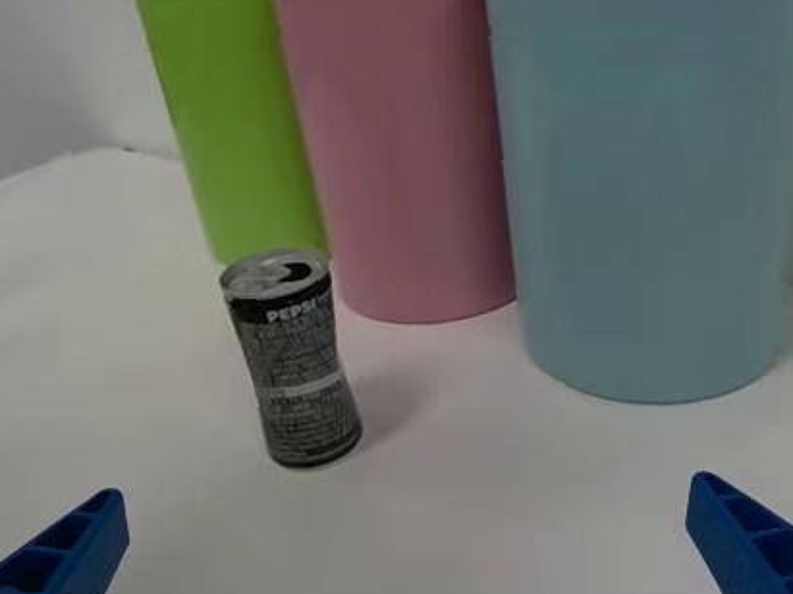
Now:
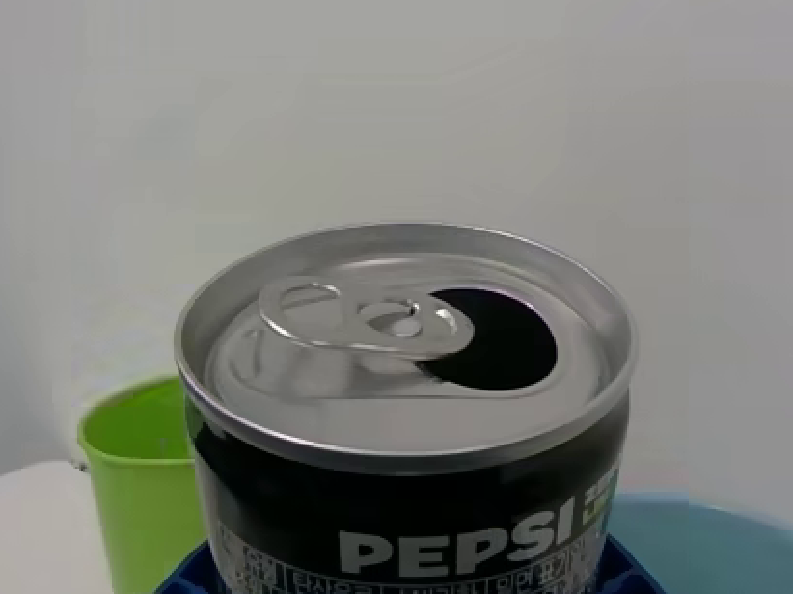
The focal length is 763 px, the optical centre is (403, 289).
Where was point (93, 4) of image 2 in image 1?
out of view
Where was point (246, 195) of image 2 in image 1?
out of view
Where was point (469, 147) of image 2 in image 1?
out of view
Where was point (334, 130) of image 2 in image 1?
out of view
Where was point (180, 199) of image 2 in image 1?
out of view
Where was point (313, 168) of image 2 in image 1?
out of view
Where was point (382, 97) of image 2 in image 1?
out of view
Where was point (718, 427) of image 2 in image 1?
out of view
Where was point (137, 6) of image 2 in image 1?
out of view
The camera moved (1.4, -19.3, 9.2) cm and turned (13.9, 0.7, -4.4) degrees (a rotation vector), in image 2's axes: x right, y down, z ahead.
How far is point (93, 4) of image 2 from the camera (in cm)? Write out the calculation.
In image 1: out of view, so can't triangulate
Depth ≈ 65.7 cm
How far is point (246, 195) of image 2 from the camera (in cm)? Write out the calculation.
In image 1: out of view, so can't triangulate
Depth ≈ 57.8 cm
